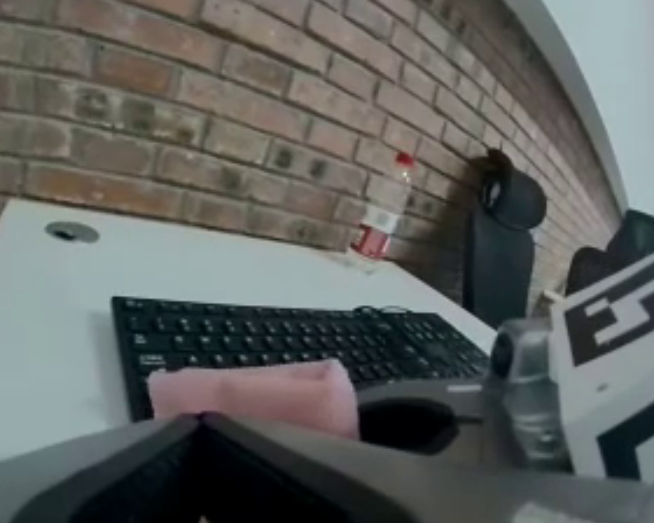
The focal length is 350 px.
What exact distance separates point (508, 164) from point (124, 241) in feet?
2.872

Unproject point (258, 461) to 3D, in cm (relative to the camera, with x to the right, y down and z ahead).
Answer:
(-1.4, 5.0, 8.1)

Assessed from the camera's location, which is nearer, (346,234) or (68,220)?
(68,220)

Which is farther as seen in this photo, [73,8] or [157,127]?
[157,127]

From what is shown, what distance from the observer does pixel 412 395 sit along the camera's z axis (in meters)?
0.168

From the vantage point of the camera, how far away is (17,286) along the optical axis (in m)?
0.210

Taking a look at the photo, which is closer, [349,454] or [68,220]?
[349,454]

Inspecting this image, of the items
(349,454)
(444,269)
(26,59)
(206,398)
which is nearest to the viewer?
(349,454)

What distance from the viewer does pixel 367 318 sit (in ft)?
1.309

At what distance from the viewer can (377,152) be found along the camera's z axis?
2.384 feet

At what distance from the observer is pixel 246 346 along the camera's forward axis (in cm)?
25.1

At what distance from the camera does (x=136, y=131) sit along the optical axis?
419 millimetres

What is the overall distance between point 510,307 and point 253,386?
986 mm

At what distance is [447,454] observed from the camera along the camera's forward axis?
0.127 meters

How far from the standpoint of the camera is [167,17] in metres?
0.380

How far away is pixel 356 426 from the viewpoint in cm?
15.4

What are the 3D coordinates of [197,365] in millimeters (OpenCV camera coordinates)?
(-78, 67, 206)

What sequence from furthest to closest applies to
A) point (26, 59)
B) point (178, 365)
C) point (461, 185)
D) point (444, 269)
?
1. point (444, 269)
2. point (461, 185)
3. point (26, 59)
4. point (178, 365)

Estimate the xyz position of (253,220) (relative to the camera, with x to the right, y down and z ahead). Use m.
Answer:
(-0.125, -0.072, 0.608)

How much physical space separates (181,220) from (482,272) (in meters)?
0.676

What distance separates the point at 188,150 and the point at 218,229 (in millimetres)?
149

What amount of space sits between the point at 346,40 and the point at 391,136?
218 mm

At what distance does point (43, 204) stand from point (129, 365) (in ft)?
1.156
